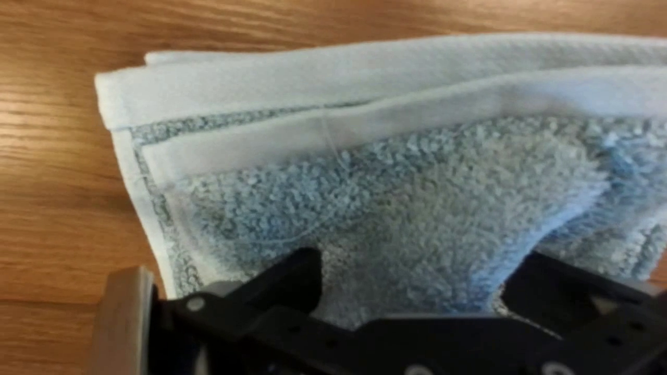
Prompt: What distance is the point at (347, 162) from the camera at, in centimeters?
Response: 13.1 cm

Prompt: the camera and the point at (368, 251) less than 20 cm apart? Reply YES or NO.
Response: YES

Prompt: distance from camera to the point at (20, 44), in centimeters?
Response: 12.8 cm

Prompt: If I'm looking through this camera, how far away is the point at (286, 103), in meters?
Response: 0.126 m

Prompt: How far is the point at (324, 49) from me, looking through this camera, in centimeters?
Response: 11.9 cm

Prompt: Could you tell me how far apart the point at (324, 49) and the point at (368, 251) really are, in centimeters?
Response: 7.3 cm

